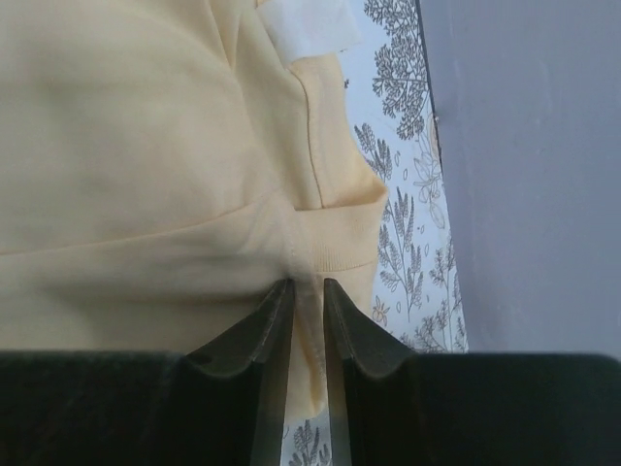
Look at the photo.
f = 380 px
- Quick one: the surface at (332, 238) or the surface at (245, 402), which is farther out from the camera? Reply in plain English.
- Ranking the surface at (245, 402) and the surface at (332, 238) by depth, the farther comes out as the surface at (332, 238).
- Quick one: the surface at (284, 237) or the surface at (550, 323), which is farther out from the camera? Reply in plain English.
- Ranking the surface at (550, 323) and the surface at (284, 237) by depth, the farther comes out as the surface at (550, 323).
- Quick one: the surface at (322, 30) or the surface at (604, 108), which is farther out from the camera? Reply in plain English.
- Ranking the surface at (604, 108) and the surface at (322, 30) by depth, the farther comes out as the surface at (604, 108).
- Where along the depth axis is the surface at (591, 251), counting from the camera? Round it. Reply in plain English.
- The camera sees the surface at (591, 251) at a depth of 20 cm.
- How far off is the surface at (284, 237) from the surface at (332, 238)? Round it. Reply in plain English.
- The 3D distance between the surface at (332, 238) and the surface at (284, 237) comes to 2 cm.
